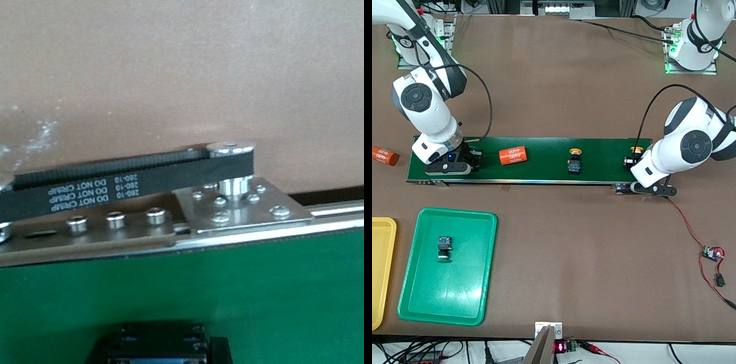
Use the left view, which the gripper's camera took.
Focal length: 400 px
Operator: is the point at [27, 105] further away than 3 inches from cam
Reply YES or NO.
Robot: YES
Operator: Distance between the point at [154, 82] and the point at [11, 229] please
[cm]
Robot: Around 9.7 centimeters.
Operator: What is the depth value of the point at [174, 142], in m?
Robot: Approximately 0.205 meters.
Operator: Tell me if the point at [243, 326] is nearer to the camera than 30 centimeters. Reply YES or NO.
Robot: YES
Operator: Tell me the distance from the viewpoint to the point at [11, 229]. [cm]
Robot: Maybe 14.4 centimeters.
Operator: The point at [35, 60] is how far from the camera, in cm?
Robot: That's 18.5 centimeters.
